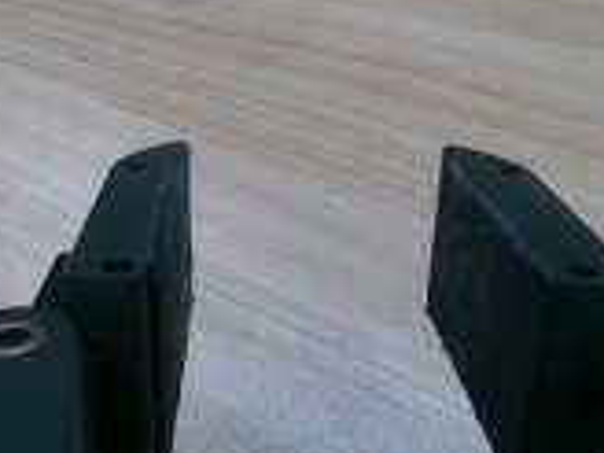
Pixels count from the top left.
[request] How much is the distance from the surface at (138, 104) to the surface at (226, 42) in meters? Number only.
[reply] 0.029
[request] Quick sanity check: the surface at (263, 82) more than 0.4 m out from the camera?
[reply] No.
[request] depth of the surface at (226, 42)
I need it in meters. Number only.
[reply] 0.191
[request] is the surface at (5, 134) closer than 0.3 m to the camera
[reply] Yes.
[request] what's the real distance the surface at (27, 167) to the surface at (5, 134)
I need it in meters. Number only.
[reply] 0.011
